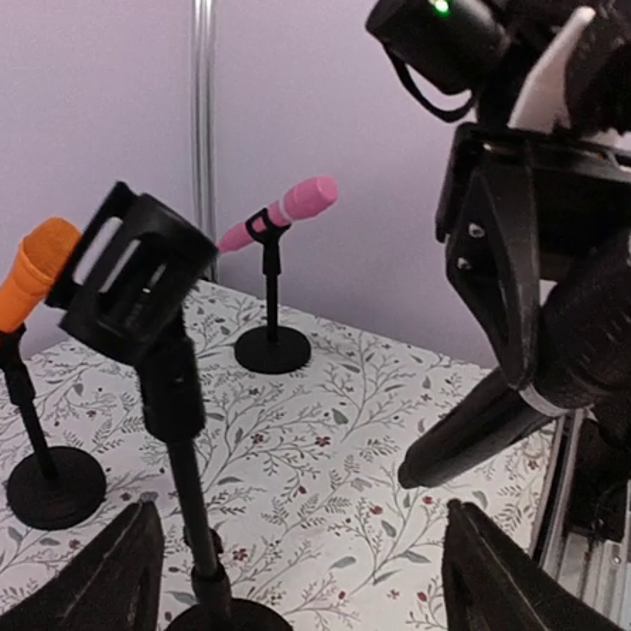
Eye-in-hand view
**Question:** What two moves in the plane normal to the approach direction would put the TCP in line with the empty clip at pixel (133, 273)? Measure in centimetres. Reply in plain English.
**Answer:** Pointing the fingers straight at the empty clip at pixel (133, 273) calls for a shift of 4.9 centimetres left and 3.2 centimetres up.

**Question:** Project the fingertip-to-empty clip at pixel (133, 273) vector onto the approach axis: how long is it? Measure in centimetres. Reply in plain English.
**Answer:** Depth-wise, along the approach, the empty clip at pixel (133, 273) lies in front of the fingers by 6.0 centimetres.

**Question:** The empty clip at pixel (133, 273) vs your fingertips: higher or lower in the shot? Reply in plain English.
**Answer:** The empty clip at pixel (133, 273) is higher in the shot.

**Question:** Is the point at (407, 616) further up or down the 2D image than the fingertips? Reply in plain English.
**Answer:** The point at (407, 616) is further down in the 2D image.

